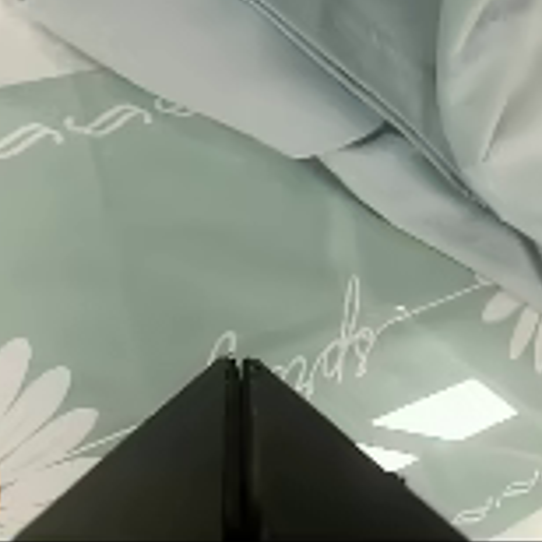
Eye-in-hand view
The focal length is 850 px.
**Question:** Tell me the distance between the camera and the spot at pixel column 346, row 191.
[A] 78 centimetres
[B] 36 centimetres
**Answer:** B

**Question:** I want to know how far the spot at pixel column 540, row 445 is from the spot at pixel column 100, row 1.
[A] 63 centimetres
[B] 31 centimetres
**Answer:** B

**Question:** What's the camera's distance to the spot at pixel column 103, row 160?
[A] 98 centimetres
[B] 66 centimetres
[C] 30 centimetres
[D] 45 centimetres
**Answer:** C

